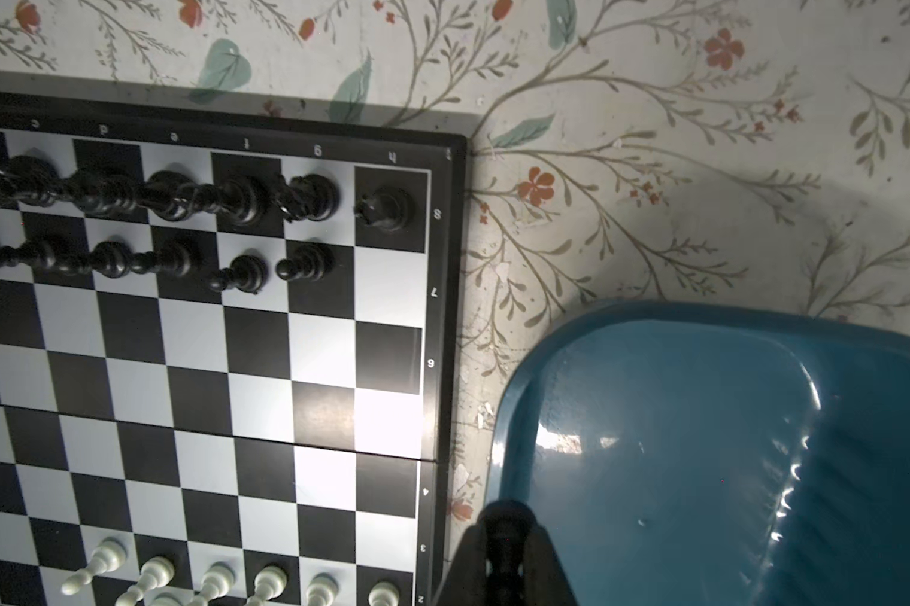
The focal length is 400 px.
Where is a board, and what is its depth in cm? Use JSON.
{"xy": [199, 424], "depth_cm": 20.4}
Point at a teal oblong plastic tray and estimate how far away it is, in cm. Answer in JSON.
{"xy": [749, 464], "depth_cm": 20.1}
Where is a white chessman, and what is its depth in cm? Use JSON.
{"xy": [106, 559], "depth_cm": 21.9}
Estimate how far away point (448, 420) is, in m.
0.195
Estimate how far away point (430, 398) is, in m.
0.192
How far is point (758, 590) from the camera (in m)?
0.215
